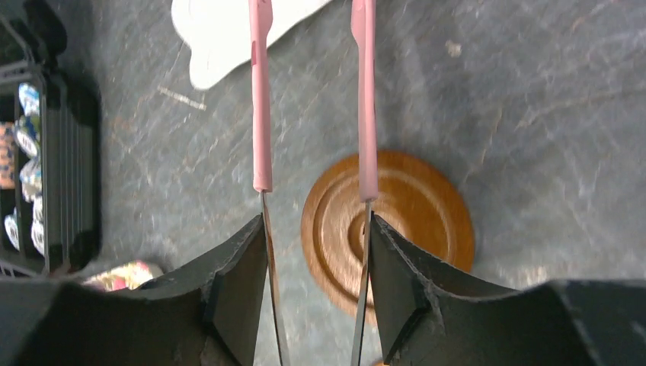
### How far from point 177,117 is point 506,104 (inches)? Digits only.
10.4

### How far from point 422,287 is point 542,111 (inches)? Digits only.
5.8

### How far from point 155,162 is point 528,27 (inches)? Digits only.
12.3

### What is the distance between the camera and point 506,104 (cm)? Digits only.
17.6

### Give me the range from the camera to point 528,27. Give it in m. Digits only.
0.170

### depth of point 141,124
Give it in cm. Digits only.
32.8

